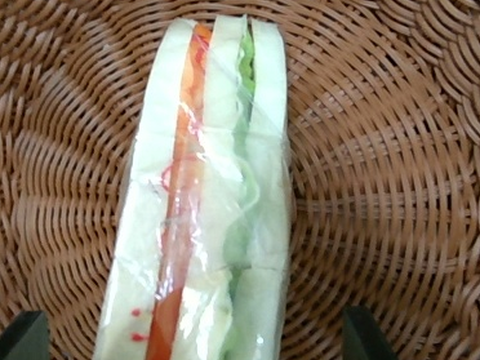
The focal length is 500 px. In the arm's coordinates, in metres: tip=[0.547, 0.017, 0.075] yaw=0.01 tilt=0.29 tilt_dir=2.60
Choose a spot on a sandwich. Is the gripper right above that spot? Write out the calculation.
Sandwich: pixel (187, 347)
Going straight down, the gripper lands at: (192, 292)
Offset right in the image ≈ 0.012 m
Offset up in the image ≈ 0.001 m
Image right, in the arm's axes = (cos(yaw), sin(yaw)) = (cos(0.01), sin(0.01)) = (1.000, 0.010)
Image up, in the arm's axes = (-sin(yaw), cos(yaw)) = (-0.010, 1.000)
Move = offset right × image right + offset up × image up = 0.012 × (1.000, 0.010) + 0.001 × (-0.010, 1.000) = (0.012, 0.001) m
Target = tip + move = (0.547, 0.017) + (0.012, 0.001) = (0.559, 0.018) m
Length of the move = √(0.012² + 0.001²) = 0.012 m
Lined up (within 0.02 m)? 0.012 < 0.02, so yes
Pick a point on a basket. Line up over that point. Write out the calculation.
Basket: pixel (462, 173)
Going straight down, the gripper lands at: (192, 292)
Offset right in the image ≈ 0.095 m
Offset up in the image ≈ 0.033 m
Image right, in the arm's axes = (cos(yaw), sin(yaw)) = (cos(0.01), sin(0.01)) = (1.000, 0.010)
Image up, in the arm's axes = (-sin(yaw), cos(yaw)) = (-0.010, 1.000)
Move = offset right × image right + offset up × image up = 0.095 × (1.000, 0.010) + 0.033 × (-0.010, 1.000) = (0.095, 0.034) m
Target = tip + move = (0.547, 0.017) + (0.095, 0.034) = (0.642, 0.051) m
Length of the move = √(0.095² + 0.034²) = 0.101 m
Already lined up (within 0.02 m)? 0.101 ≥ 0.02, so no
